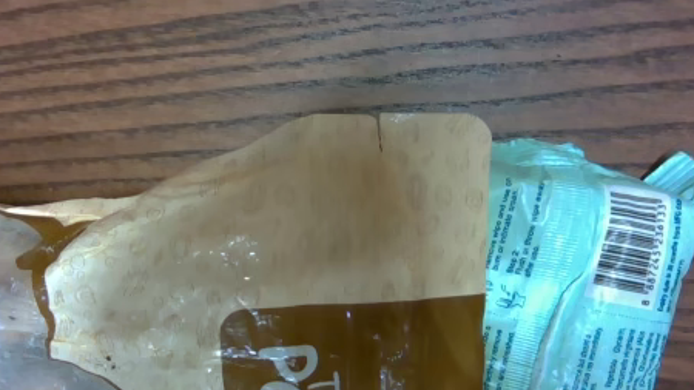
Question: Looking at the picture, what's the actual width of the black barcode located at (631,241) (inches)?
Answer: 0.5 in

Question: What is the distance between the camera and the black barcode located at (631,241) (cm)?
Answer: 12.0 cm

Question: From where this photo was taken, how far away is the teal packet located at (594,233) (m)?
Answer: 0.121 m

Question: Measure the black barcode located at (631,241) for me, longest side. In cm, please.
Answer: 2.3 cm

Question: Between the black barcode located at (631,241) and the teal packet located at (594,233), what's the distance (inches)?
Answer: 0.3 in

